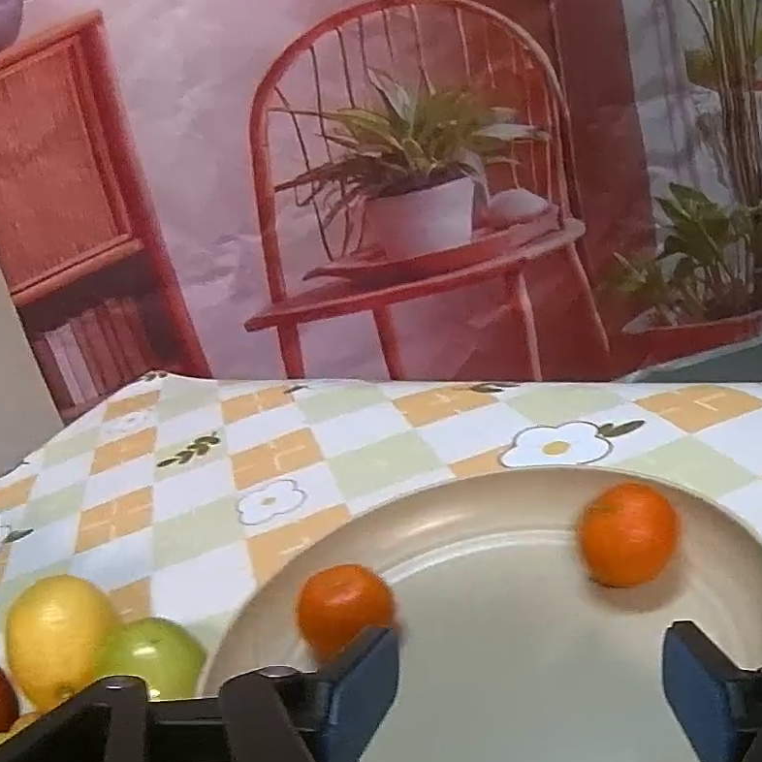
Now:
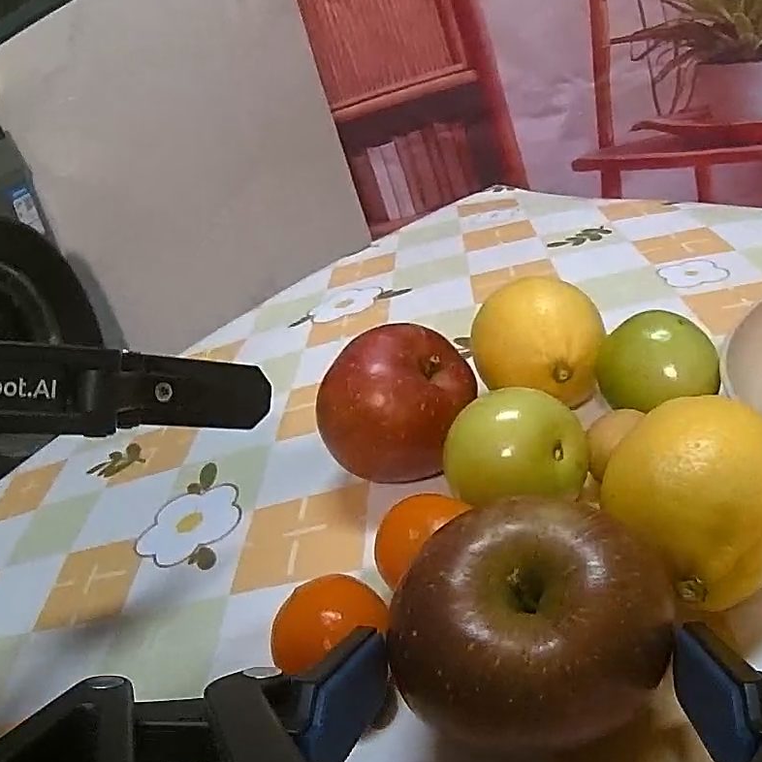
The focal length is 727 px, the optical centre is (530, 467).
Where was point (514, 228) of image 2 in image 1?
[139, 439]
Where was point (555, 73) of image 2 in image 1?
[220, 231]
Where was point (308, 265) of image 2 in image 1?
[27, 442]
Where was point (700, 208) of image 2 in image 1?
[322, 391]
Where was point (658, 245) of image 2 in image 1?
[252, 460]
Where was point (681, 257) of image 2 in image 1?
[268, 476]
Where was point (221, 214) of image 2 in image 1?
out of view
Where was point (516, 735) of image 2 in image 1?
out of view
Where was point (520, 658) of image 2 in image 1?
out of view
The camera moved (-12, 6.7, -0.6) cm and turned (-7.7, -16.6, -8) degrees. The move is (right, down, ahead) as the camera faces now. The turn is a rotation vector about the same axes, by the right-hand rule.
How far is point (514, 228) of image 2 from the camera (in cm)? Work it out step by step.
Match in image 1: (139, 439)
Lens distortion: too large to triangulate
Depth ≈ 55.3 cm
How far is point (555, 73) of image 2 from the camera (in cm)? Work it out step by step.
Match in image 1: (220, 231)
Lens distortion: too large to triangulate
Depth ≈ 79.9 cm
